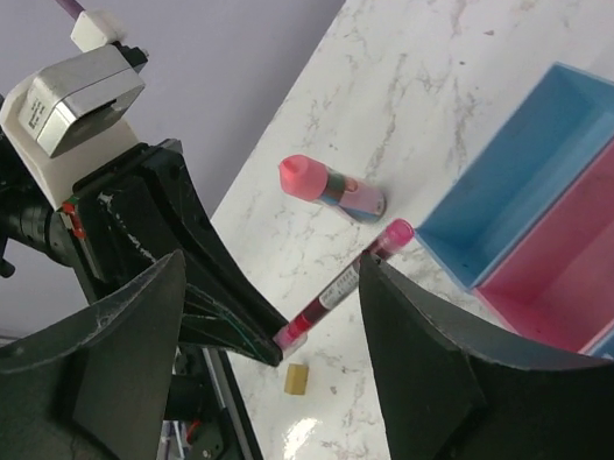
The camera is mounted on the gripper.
Relative to the jaws, the side-to-side position of the pink bin @ (578, 271) is twenty-three centimetres right.
The pink bin @ (578, 271) lies ahead of the gripper tips, along the gripper axis, by nine centimetres.
